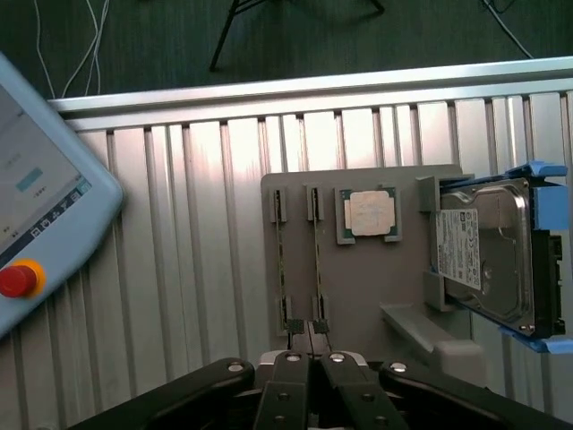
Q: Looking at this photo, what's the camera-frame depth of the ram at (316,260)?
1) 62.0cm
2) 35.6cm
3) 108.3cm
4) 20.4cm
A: 2)
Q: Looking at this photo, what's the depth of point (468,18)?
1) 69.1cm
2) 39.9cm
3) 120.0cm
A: 3)
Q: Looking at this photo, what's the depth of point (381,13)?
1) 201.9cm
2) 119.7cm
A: 2)
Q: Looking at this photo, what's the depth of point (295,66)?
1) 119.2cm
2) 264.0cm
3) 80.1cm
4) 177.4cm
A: 1)
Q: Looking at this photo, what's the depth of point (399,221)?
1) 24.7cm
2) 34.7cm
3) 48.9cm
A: 2)
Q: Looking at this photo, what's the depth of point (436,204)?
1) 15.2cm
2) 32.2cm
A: 2)
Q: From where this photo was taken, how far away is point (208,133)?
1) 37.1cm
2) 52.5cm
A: 1)
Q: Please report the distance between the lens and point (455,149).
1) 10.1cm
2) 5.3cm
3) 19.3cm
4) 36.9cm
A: 4)
